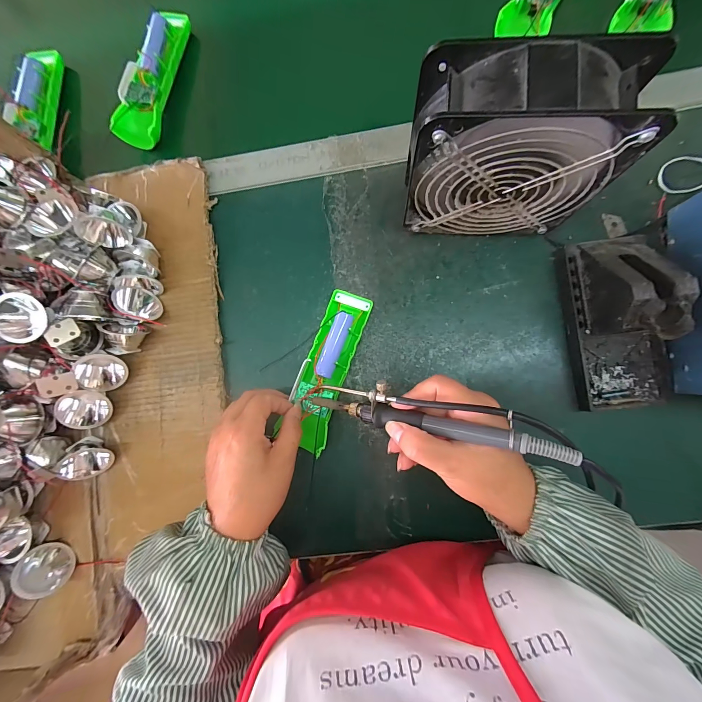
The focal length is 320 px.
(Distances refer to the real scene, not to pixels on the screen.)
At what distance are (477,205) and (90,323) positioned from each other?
0.38 meters

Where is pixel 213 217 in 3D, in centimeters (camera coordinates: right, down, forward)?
(-15.5, -15.1, 35.5)

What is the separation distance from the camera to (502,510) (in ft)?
0.73

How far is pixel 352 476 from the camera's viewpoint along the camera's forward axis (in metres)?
0.32

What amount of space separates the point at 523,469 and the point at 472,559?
0.11 meters

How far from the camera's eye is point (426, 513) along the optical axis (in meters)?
0.31

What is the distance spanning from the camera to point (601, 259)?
10.95 inches

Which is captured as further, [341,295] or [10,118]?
[10,118]

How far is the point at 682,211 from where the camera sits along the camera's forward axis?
29.3 centimetres

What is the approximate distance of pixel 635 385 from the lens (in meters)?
0.30

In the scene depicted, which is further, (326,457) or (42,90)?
(42,90)

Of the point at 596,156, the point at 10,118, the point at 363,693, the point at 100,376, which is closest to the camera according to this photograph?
the point at 363,693

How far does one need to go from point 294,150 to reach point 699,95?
42.2 cm

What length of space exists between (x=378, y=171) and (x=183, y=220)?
222 millimetres

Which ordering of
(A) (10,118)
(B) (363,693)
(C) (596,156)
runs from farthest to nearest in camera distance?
(A) (10,118), (C) (596,156), (B) (363,693)

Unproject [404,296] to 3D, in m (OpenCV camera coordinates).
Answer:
(0.056, -0.057, 0.330)

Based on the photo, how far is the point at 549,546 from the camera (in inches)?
8.42

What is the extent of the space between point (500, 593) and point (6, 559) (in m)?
0.43

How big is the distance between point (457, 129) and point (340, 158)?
18.5 cm

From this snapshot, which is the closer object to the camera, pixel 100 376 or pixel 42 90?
pixel 100 376

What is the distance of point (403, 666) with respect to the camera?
18.0cm

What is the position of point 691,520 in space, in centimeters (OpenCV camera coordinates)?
(33.2, 16.5, 30.8)

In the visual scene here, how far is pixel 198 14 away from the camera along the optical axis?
2.367ft
